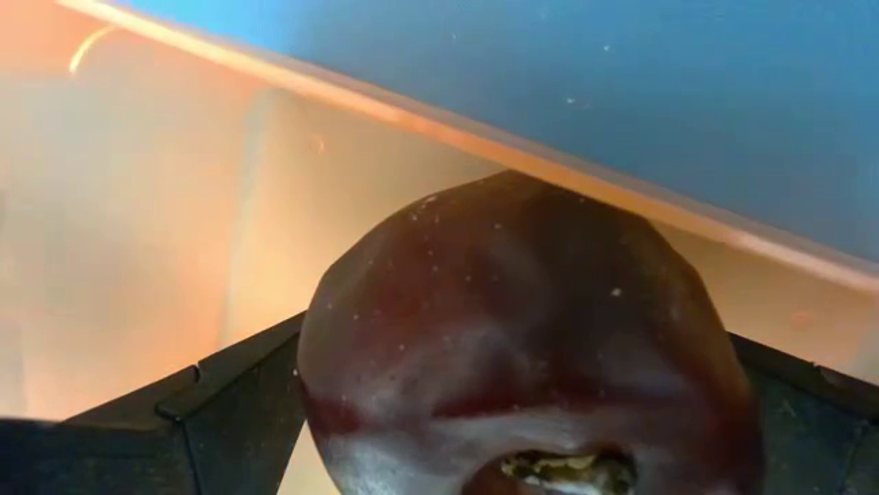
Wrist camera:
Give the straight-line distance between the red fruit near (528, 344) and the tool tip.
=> 47 mm from the fingertips.
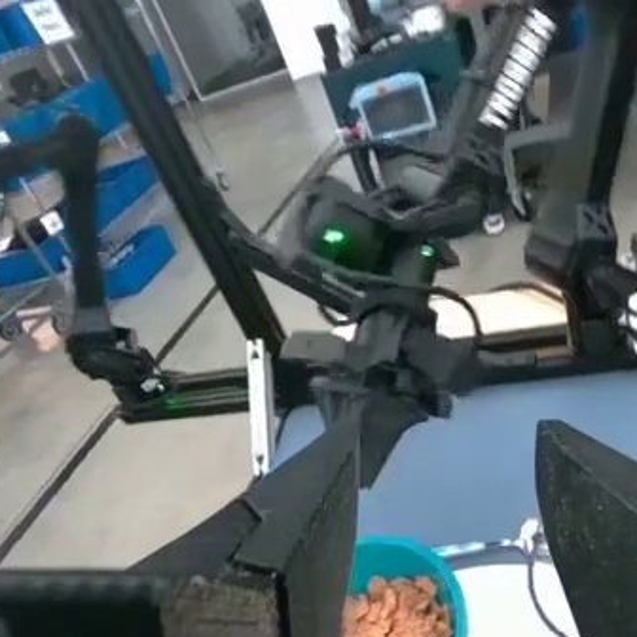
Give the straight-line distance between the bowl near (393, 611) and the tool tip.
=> 373 mm from the fingertips.
